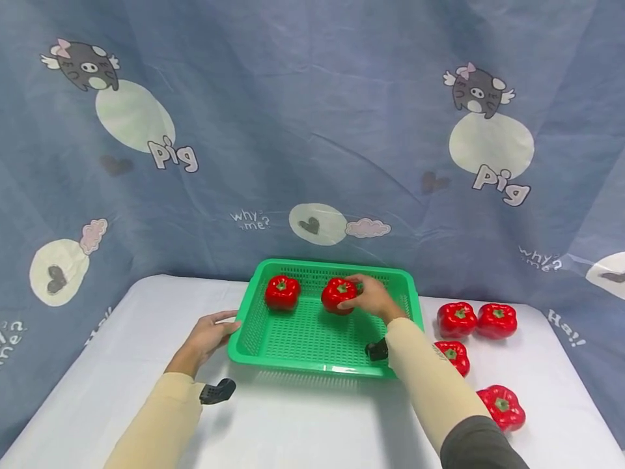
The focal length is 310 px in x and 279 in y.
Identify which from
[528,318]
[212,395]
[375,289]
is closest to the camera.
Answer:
[212,395]

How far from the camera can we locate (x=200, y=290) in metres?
0.784

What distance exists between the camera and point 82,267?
2.031 ft

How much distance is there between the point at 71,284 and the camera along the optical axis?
600mm

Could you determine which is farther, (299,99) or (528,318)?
(528,318)

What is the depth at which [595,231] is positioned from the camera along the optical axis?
528 millimetres

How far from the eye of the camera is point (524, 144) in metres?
0.449

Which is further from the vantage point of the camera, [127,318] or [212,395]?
[127,318]

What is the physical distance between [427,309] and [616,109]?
527 mm

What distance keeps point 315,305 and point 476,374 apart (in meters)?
0.365

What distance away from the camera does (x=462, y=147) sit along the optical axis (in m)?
0.529

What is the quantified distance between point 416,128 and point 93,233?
0.640 m

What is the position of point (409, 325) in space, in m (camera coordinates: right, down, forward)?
(0.147, 0.152, 0.467)

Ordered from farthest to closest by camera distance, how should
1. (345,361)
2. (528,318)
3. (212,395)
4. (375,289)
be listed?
(528,318), (345,361), (375,289), (212,395)

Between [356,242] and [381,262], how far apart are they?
8.6 cm

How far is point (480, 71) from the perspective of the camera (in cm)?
42.4

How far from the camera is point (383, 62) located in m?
0.458

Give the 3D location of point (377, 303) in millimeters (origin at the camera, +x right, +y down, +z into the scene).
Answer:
(113, 133, 542)

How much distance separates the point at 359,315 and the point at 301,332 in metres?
0.137

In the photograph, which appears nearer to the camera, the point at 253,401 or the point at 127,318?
the point at 253,401

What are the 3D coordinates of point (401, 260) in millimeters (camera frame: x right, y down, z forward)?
(202, 66, 702)

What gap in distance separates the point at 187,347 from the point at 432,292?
0.562m

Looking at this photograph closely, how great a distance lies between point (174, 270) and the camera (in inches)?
33.27
